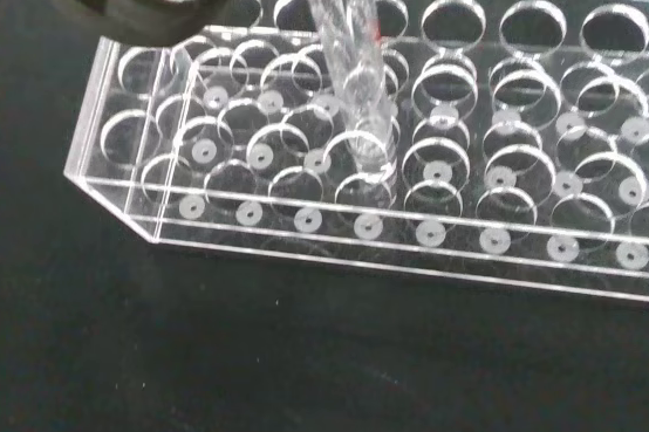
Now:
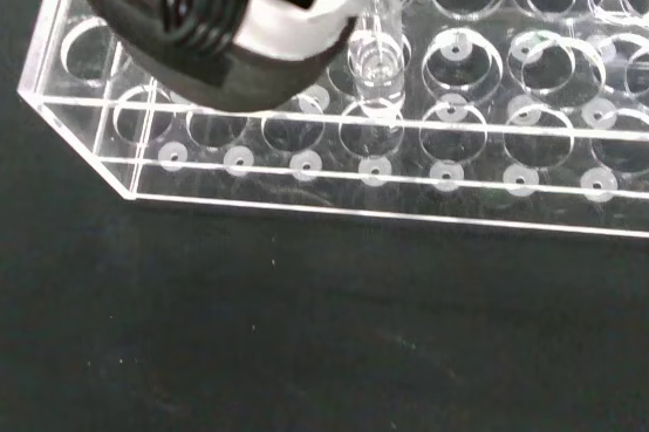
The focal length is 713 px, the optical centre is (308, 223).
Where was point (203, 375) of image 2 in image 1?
[214, 401]
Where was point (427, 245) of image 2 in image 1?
[411, 294]
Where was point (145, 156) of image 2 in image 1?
[169, 207]
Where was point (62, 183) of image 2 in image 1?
[96, 225]
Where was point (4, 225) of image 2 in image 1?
[44, 261]
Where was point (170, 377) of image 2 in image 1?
[186, 402]
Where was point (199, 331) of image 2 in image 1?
[212, 363]
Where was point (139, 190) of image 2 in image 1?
[162, 235]
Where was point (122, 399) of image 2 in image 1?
[144, 419]
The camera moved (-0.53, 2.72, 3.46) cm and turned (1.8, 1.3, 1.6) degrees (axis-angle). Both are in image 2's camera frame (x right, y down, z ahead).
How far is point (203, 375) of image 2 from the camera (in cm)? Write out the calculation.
Match in image 1: (214, 401)
Lens distortion: small
Corrected for the turn = (214, 401) rotated by (-1.8, -1.3, -1.6) degrees = (202, 428)
Parallax in y = 428 − 375 = 53 px
Pixels from centre = 428 − 223 = 205 px
Depth = (focal length × move down − pixels from centre × move ahead) / parallax = (713 × 2.72 − 205 × 3.46) / 53 = (1939.36 − 709.3) / 53 = 1230.06 / 53 = 23.2 cm
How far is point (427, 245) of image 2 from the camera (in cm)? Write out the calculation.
Match in image 1: (411, 294)
Lens distortion: small
Corrected for the turn = (411, 294) rotated by (-1.8, -1.3, -1.6) degrees = (397, 314)
Parallax in y = 314 − 245 = 69 px
Pixels from centre = 314 − 223 = 91 px
Depth = (focal length × move down − pixels from centre × move ahead) / parallax = (713 × 2.72 − 91 × 3.46) / 69 = (1939.36 − 314.86) / 69 = 1624.5 / 69 = 23.5 cm
